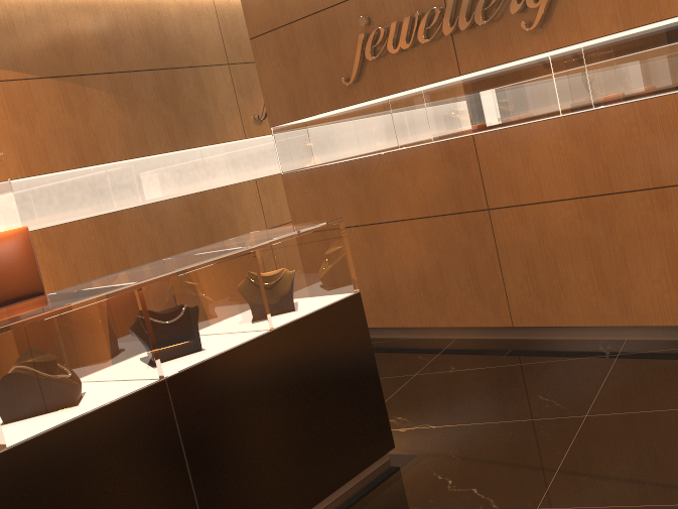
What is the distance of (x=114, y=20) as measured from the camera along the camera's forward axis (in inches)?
306

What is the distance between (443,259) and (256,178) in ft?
10.1

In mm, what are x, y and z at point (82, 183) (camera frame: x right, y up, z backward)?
(-2072, 573, -7369)

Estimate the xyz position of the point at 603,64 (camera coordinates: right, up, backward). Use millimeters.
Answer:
(1548, 1113, -5109)

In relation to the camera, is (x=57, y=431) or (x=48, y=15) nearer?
(x=57, y=431)

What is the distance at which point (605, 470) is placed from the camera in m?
3.69

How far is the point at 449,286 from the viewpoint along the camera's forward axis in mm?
6450

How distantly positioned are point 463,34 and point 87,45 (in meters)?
3.40

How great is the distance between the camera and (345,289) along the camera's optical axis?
14.0 feet

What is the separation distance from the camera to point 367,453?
4.25m

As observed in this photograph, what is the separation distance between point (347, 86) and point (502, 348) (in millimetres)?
2288

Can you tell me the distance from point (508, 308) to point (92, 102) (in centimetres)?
387

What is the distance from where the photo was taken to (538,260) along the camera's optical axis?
228 inches

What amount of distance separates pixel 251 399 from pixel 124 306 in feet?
2.36

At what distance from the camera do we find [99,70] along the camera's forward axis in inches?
299

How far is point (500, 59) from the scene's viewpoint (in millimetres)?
5640

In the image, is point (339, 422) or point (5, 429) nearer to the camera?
point (5, 429)

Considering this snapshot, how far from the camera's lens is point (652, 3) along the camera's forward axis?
480 centimetres

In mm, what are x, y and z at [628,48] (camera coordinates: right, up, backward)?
(1649, 1173, -4975)

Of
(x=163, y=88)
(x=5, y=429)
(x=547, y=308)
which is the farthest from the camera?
(x=163, y=88)

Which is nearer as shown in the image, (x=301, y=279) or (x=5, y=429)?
(x=5, y=429)

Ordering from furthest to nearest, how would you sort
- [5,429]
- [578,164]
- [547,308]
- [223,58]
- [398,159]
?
1. [223,58]
2. [398,159]
3. [547,308]
4. [578,164]
5. [5,429]

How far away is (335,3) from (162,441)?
4186 millimetres
